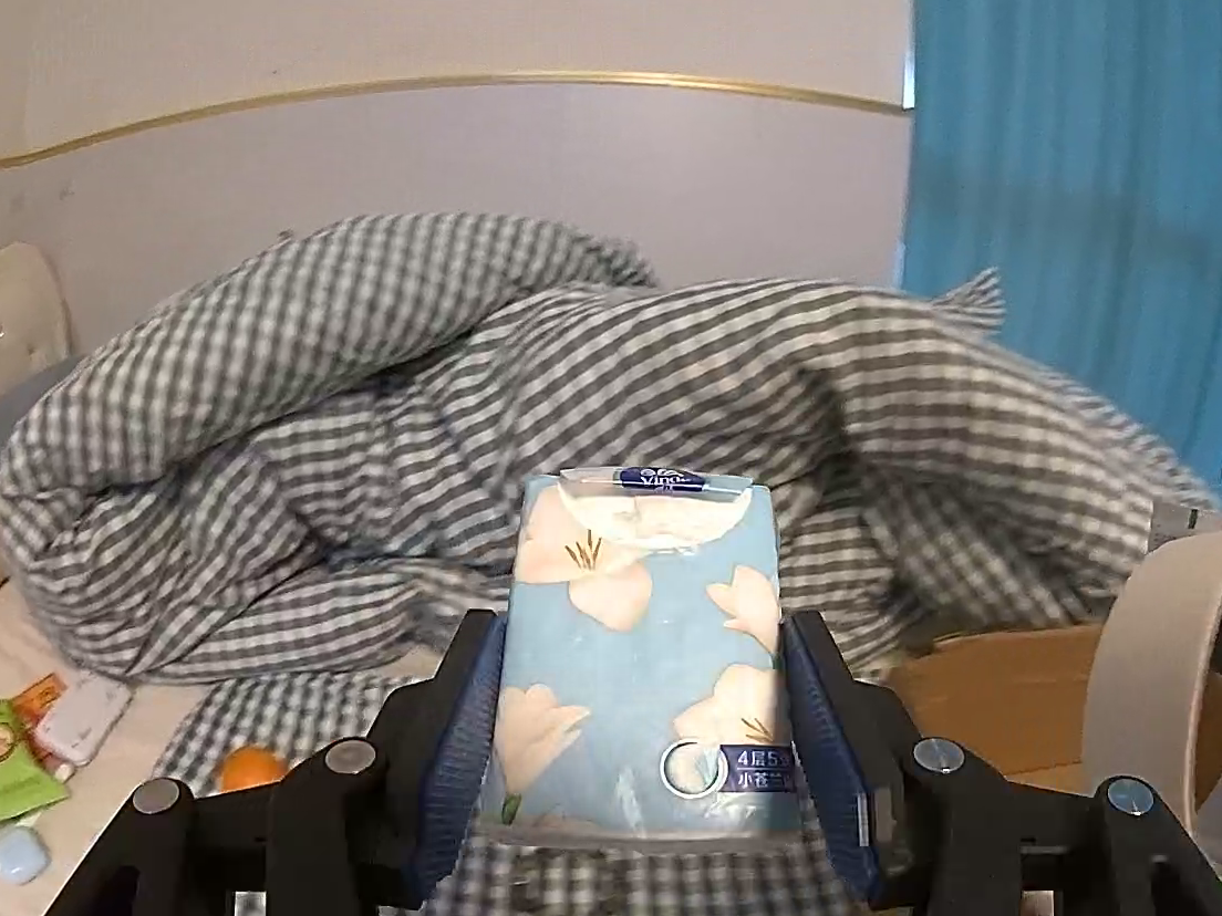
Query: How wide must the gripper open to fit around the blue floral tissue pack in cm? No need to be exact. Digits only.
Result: 5
